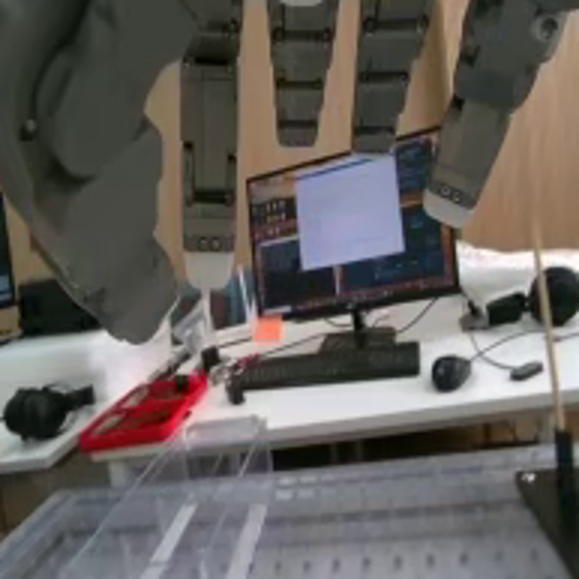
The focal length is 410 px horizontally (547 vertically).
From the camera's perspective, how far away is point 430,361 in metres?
0.90

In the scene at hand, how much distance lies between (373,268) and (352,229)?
0.09 m

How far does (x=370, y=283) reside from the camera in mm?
1063

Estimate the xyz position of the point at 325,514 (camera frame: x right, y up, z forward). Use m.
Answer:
(0.034, -0.161, 0.393)

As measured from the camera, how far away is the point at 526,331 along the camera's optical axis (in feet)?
3.11

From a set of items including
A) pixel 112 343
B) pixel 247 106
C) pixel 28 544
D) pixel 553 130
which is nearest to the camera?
pixel 28 544

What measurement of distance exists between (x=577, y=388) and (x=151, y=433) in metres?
0.75

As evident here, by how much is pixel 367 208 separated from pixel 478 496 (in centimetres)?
75.4

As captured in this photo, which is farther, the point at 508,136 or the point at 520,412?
the point at 508,136

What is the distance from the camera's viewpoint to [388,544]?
34.3 cm

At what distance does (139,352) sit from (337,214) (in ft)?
2.21

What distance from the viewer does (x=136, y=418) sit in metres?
0.88

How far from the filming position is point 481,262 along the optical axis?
1.05 metres

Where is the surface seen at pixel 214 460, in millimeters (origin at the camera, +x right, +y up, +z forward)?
(-82, -141, 449)

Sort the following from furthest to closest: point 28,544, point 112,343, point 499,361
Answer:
point 112,343 > point 499,361 > point 28,544

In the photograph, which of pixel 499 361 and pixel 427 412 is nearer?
pixel 427 412

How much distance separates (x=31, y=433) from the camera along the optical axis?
876 mm

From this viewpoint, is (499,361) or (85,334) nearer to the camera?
(499,361)

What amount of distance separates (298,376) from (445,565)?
62.3 cm

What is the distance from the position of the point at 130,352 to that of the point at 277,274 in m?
0.48

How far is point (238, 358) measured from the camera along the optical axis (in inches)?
45.71

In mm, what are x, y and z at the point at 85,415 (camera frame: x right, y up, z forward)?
(-510, -237, 1010)

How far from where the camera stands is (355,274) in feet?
3.53
